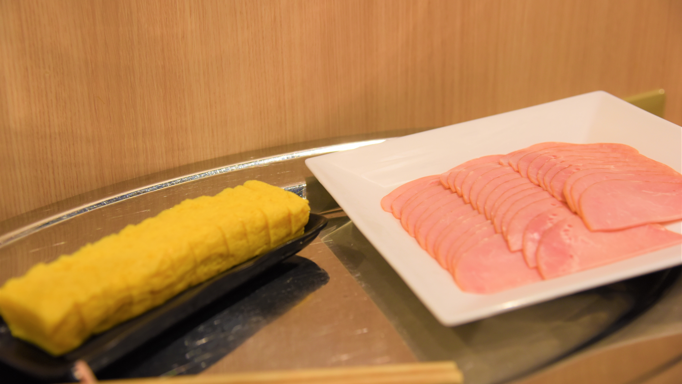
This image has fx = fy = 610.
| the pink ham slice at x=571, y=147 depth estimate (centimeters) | 52.0 |
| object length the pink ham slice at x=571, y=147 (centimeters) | 9.0 |
